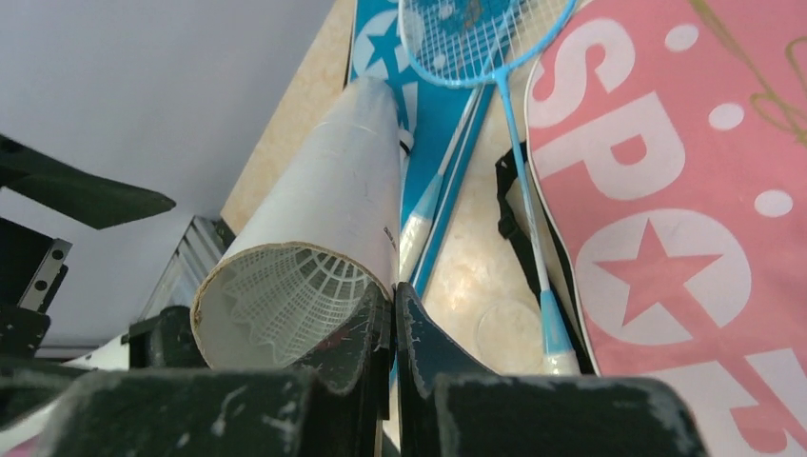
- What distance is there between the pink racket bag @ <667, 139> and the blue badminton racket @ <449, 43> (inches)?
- roughly 9.6 inches
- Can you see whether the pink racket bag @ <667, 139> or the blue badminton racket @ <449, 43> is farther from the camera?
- the blue badminton racket
